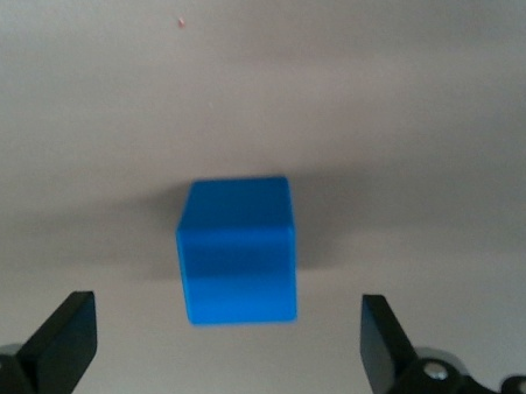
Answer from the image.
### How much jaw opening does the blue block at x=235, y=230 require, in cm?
4.7

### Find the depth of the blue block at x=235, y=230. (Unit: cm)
18.4

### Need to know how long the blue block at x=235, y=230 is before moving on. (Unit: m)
0.067

